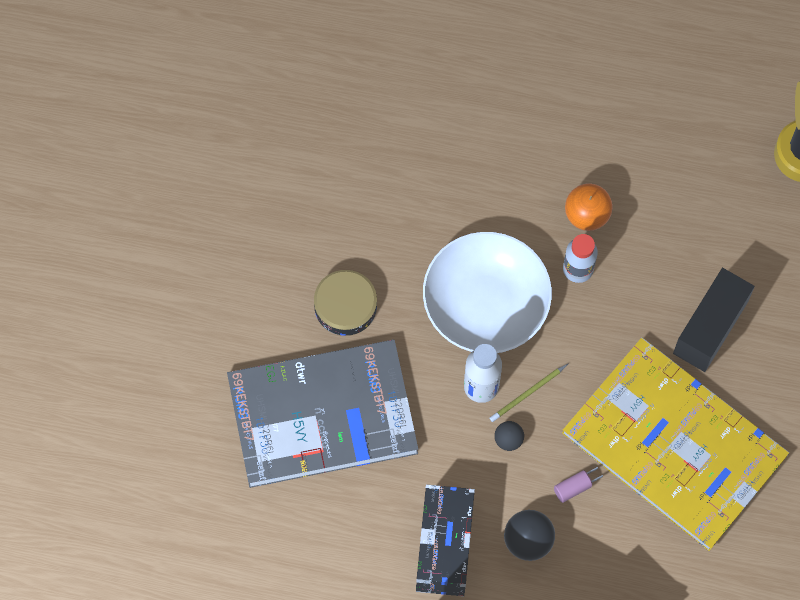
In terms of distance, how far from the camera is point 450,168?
3.463 m

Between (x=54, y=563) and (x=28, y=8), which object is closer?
(x=54, y=563)

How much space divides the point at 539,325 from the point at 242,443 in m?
0.427

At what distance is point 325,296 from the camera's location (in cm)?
336.5

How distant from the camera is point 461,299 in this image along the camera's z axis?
3397 millimetres

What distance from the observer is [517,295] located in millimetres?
3399

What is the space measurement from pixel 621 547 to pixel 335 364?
1.478ft

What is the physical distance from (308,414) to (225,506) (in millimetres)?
164

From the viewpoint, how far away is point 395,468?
3.325m

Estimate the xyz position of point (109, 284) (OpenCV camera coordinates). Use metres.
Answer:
(-0.396, -0.021, 3.406)

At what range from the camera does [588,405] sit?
131.36 inches

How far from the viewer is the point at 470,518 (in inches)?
126.89

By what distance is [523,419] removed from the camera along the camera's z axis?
3.348 meters

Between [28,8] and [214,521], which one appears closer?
[214,521]

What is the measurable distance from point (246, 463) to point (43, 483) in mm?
272

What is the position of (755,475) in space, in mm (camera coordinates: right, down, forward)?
(470, 232, 3307)

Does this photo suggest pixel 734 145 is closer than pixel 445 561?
No
